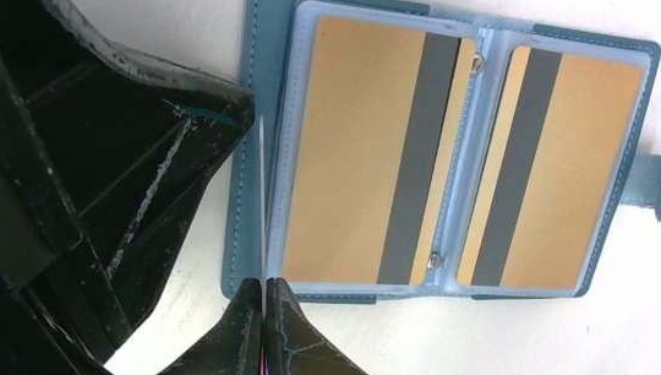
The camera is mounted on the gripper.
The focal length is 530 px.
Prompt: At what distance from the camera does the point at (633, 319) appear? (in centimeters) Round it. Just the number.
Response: 26

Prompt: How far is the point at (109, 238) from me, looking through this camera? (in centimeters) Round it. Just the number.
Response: 11

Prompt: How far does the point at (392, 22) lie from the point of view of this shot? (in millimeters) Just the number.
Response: 167

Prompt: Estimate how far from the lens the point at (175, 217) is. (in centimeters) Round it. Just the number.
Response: 14

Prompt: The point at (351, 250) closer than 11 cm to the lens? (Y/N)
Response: N

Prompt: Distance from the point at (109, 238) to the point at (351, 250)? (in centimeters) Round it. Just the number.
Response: 9

